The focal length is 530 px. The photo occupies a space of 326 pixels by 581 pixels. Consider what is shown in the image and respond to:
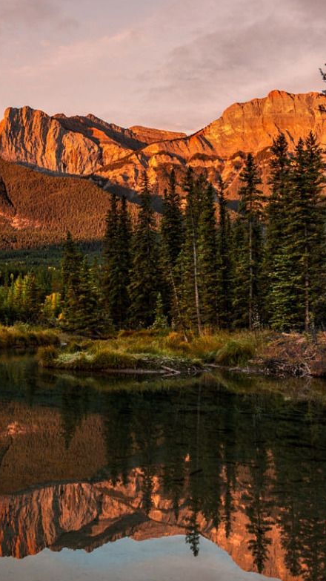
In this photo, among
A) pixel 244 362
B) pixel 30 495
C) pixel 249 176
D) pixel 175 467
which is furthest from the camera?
pixel 249 176

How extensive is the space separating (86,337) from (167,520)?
41176 millimetres

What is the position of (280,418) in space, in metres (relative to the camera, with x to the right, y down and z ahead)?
(3.73, 4.05, 17.09)

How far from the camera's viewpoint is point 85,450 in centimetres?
1300

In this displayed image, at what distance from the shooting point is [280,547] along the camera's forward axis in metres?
7.43

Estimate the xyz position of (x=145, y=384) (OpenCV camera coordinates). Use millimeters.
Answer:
(-873, 4779, 27679)

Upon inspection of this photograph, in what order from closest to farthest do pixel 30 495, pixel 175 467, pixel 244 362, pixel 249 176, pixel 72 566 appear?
pixel 72 566 → pixel 30 495 → pixel 175 467 → pixel 244 362 → pixel 249 176

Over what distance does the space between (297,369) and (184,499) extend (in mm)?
22710

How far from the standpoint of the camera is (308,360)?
30407 mm

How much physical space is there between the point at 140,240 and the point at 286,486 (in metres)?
49.9

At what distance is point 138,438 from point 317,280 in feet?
86.4

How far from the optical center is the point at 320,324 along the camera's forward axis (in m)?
37.5

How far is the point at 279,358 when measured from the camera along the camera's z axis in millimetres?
32263

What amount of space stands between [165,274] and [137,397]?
37.2m

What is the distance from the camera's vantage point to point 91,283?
50429 mm

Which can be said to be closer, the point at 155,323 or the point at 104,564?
the point at 104,564

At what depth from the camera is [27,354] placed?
5333 centimetres

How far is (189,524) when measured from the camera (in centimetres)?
840

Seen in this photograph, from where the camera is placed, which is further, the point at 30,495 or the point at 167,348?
the point at 167,348

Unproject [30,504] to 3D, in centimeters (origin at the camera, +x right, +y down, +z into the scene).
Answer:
(-214, 346, 901)

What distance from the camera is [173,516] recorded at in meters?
8.70

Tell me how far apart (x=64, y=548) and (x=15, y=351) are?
52146 millimetres

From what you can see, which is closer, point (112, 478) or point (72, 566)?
point (72, 566)
